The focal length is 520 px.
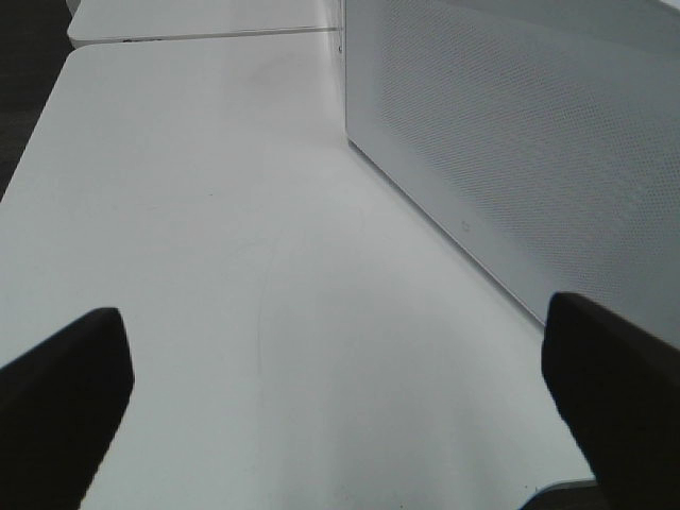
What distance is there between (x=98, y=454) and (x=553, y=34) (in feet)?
0.903

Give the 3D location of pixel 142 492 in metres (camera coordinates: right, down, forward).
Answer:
(-0.119, 0.159, 0.323)

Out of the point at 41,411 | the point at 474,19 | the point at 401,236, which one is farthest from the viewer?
the point at 401,236

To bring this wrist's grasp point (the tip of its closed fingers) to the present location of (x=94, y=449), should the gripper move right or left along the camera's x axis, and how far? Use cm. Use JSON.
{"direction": "left", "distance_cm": 4.8}

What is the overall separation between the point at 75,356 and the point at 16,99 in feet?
7.425

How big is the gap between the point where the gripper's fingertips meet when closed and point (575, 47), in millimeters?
226

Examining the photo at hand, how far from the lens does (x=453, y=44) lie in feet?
1.137

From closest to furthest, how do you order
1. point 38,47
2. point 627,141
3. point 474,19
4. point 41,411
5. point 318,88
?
point 41,411 → point 627,141 → point 474,19 → point 318,88 → point 38,47

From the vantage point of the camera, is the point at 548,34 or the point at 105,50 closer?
the point at 548,34

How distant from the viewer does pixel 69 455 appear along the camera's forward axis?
96 millimetres

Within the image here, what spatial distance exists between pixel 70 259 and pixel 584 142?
1.317 ft

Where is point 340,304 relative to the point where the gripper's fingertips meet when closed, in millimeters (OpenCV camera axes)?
(2, 25, 287)

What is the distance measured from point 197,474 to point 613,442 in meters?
0.290

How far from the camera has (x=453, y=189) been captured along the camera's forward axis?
415 millimetres

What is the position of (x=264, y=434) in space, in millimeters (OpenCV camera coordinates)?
(-48, 132, 344)

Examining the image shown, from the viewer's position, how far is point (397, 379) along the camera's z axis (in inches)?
14.37

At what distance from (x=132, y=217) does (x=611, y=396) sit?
17.77 inches

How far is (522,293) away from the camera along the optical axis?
39.7cm

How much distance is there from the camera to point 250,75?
629mm

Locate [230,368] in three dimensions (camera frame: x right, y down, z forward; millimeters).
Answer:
(-77, 97, 376)

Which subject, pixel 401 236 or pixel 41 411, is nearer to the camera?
pixel 41 411

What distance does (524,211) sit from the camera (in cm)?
35.1

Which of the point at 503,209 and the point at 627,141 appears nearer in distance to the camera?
the point at 627,141

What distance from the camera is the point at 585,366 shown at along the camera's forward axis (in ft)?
0.349

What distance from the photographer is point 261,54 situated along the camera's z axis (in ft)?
2.168

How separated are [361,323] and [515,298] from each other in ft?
0.394

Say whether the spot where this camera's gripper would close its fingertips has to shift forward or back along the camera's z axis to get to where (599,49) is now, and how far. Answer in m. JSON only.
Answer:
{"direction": "forward", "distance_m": 0.134}
